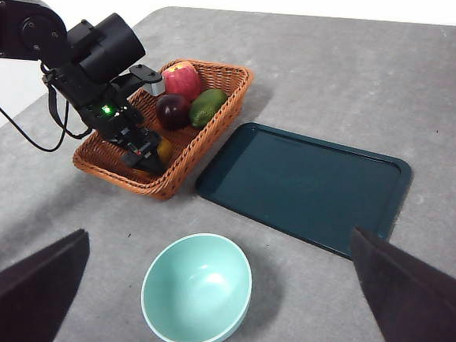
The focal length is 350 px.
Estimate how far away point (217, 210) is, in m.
0.501
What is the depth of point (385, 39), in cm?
69.4
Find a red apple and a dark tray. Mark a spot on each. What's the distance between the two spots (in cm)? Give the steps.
Red apple: pixel (182, 80), depth ~ 62.3 cm
Dark tray: pixel (312, 188), depth ~ 48.7 cm
Gap in the image plane ~ 26.0 cm
Depth gap = 62.3 - 48.7 = 13.6 cm
Distance = sqrt(gap in the image plane**2 + depth gap**2) = sqrt(26.0**2 + 13.6**2) = 29.3 cm
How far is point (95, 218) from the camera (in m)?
0.539
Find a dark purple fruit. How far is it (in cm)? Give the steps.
Location: (173, 107)
Edge pixels: (173, 94), (173, 129)
Size in the image = 129 - 94 = 35 px
True size ~ 6.0 cm
Distance = focal length * true size / size in the image = 350 * 6.0 / 35 = 60.0 cm
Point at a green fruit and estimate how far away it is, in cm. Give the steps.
Location: (210, 100)
Edge pixels: (191, 122), (219, 90)
Size in the image = sqrt((219 - 191)**2 + (122 - 90)**2) = 43 px
True size ~ 7.4 cm
Distance = focal length * true size / size in the image = 350 * 7.4 / 43 = 60.2 cm
